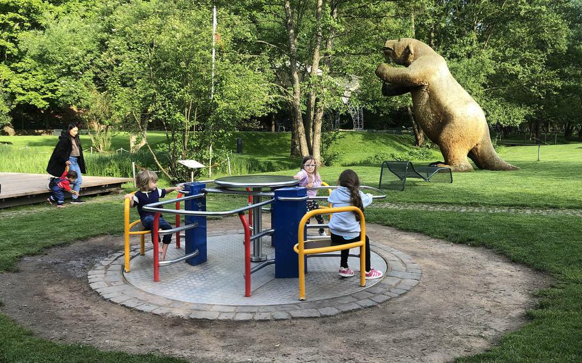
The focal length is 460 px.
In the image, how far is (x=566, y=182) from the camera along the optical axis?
12508 mm

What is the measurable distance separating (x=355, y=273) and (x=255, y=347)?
2141 mm

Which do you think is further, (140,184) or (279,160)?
(279,160)

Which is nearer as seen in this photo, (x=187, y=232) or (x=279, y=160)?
(x=187, y=232)

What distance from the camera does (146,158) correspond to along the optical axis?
17.2m

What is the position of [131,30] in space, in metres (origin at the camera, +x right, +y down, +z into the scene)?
(-4.63, -4.37, 13.42)

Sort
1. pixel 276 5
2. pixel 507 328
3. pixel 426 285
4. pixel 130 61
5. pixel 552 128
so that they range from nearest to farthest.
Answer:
pixel 507 328 < pixel 426 285 < pixel 130 61 < pixel 276 5 < pixel 552 128

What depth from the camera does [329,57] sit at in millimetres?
21000

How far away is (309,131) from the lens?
21.9 m

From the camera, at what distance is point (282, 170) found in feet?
61.7

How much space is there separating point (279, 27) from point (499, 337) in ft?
73.8

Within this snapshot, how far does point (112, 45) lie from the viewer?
1439 cm

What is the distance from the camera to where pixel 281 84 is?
22781 millimetres

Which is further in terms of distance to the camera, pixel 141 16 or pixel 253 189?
pixel 141 16

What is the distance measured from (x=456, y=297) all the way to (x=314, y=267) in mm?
1729

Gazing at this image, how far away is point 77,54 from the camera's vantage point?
22297 millimetres

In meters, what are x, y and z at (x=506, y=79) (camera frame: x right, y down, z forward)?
(14.31, -6.78, 30.77)

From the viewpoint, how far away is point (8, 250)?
622 centimetres

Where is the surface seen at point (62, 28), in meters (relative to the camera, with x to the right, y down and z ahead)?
(-14.03, -9.40, 28.39)

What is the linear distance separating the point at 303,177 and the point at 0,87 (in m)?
34.4

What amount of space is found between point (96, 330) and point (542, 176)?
1400cm

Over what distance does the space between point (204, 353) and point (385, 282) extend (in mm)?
2348

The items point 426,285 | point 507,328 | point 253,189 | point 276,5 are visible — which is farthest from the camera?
point 276,5
